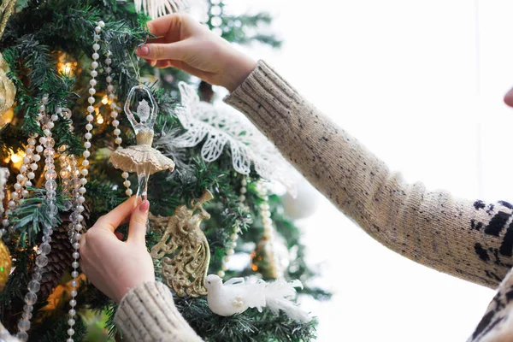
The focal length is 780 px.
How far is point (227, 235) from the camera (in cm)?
106.3
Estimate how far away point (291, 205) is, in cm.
135.2
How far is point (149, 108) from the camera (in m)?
0.909
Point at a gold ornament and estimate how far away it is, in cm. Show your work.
Location: (185, 248)
Opposite edges: (184, 296), (185, 205)
Size in pixels = sqrt((185 - 184)**2 + (296 - 205)**2) = 91 px
Actual size ~ 11.0 cm
Depth = focal length * actual size / size in pixels = 780 * 11.0 / 91 = 94.3 cm
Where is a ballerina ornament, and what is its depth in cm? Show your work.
Location: (144, 140)
Opposite edges: (141, 85), (143, 199)
Size in pixels = sqrt((143 - 141)**2 + (199 - 85)**2) = 114 px
Actual size ~ 12.9 cm
Depth = focal length * actual size / size in pixels = 780 * 12.9 / 114 = 88.3 cm
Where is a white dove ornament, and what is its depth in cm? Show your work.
Location: (252, 297)
Opposite edges: (208, 291), (307, 313)
Size in pixels = sqrt((307 - 208)**2 + (313 - 291)**2) = 101 px
Actual size ~ 12.1 cm
Depth = focal length * actual size / size in pixels = 780 * 12.1 / 101 = 93.4 cm
